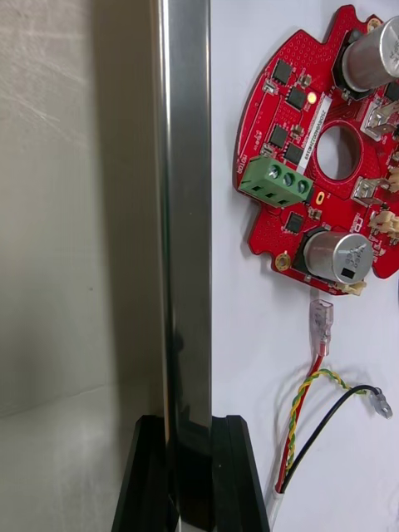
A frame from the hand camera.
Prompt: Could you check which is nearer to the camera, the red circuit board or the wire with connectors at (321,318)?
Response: the red circuit board

